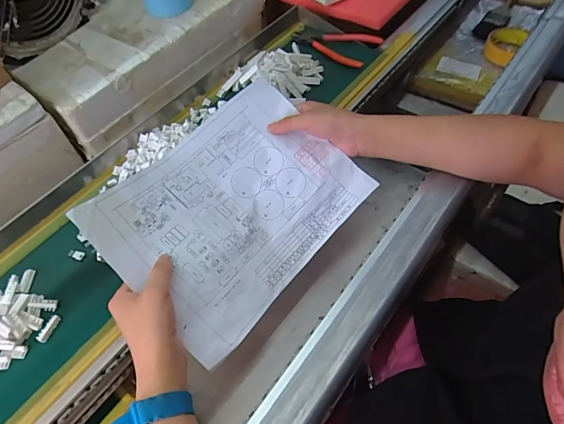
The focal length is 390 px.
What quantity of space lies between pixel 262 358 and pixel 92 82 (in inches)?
17.72

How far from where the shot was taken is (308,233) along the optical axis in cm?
46.8

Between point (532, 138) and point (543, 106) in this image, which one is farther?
point (543, 106)

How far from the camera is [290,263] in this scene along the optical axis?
1.511ft

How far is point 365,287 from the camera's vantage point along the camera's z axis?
0.41 metres

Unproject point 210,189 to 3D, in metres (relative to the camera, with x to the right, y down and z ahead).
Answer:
(-0.085, -0.026, 0.458)

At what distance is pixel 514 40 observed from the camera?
28.61 inches

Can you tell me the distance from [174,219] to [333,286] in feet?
0.76

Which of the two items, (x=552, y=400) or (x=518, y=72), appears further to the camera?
(x=518, y=72)

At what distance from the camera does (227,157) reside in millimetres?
469

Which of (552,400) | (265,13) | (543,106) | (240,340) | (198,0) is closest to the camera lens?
(552,400)

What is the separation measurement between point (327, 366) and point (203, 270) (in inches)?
6.29

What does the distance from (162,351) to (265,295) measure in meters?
0.14

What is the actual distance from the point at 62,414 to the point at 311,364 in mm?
245

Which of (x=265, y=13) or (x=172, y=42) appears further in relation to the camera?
(x=265, y=13)

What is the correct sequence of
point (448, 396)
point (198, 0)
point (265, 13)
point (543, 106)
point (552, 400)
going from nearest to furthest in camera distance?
point (552, 400)
point (448, 396)
point (198, 0)
point (265, 13)
point (543, 106)

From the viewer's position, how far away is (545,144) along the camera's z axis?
0.41 meters

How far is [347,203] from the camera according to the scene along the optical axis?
46.7 cm

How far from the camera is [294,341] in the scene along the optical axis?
495mm

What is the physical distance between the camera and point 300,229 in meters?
0.47

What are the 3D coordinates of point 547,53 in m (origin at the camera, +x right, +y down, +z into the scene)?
(0.395, -0.235, 0.573)

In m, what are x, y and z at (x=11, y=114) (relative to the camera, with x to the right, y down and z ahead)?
(-0.346, -0.125, 0.492)

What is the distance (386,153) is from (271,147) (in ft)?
0.46
